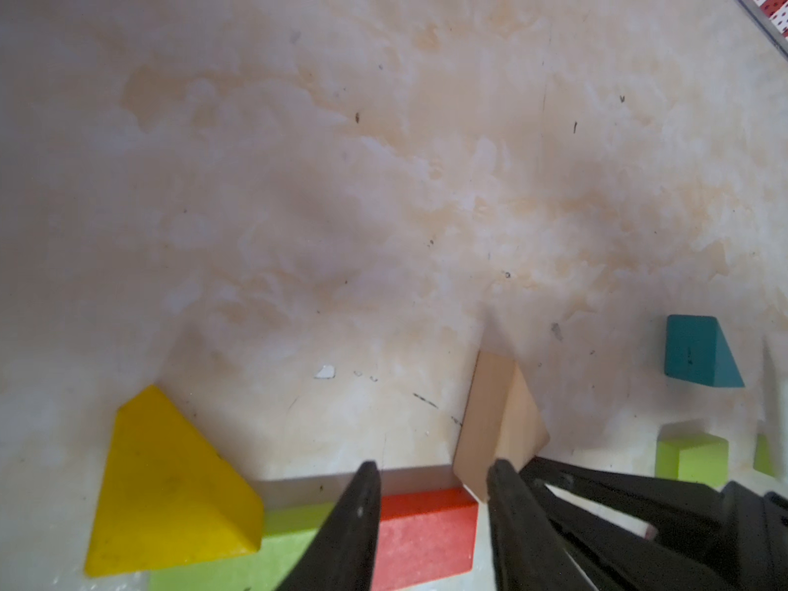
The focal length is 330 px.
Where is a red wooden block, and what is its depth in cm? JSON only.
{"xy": [429, 522], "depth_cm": 14.1}
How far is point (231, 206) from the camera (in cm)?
12.3
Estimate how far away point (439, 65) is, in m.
0.159
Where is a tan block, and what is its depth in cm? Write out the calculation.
Location: (504, 432)
Endpoints: (463, 421), (547, 441)
Size in the image = √((547 − 463)² + (441 − 421)²) = 86 px
Physical size ≈ 3.9 cm
Distance = focal length × physical size / size in the image = 330 × 3.9 / 86 = 15.0 cm
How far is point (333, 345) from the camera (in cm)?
13.9
